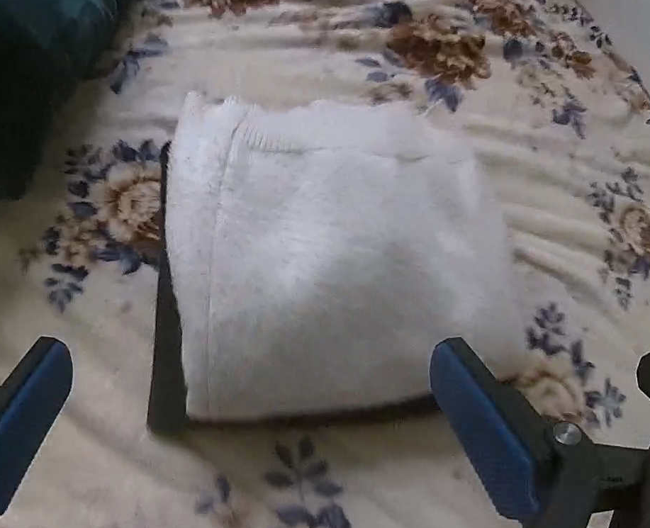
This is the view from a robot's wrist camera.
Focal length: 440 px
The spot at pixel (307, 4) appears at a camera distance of 53 centimeters.
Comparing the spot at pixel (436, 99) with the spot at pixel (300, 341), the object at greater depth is the spot at pixel (436, 99).
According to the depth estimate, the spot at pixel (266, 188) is 29 centimeters from the camera.
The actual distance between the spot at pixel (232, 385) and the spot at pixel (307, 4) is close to 51 centimeters.
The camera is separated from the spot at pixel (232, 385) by 26 centimeters.
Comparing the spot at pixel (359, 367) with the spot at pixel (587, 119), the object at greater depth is the spot at pixel (587, 119).
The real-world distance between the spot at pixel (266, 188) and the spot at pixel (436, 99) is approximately 31 centimeters.
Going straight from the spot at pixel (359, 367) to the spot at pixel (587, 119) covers 58 centimeters.
